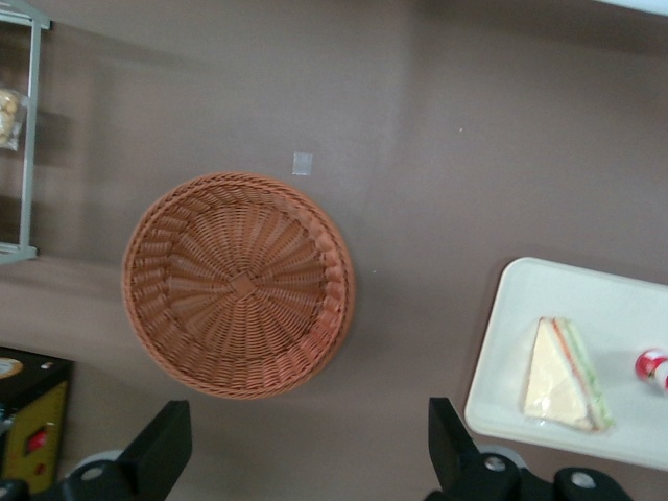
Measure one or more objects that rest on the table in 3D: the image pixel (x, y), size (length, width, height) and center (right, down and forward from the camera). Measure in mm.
1. brown wicker basket: [236, 285], [283, 281, 62], [-121, 47, 535] mm

